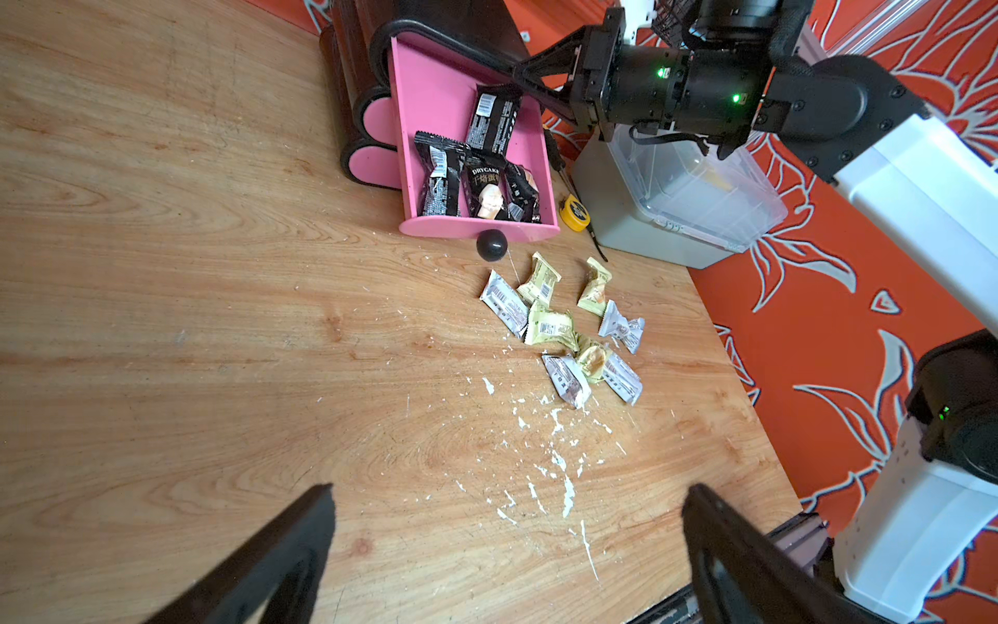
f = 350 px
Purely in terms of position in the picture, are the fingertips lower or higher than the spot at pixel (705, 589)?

higher

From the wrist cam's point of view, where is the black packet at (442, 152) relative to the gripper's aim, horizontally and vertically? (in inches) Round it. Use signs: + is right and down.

-2, -2

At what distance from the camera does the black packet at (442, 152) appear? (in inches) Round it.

13

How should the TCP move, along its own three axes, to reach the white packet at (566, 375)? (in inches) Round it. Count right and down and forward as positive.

3, 7, 11

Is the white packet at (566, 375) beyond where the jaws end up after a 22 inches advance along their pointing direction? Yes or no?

no

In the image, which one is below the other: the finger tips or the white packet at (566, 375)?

the finger tips

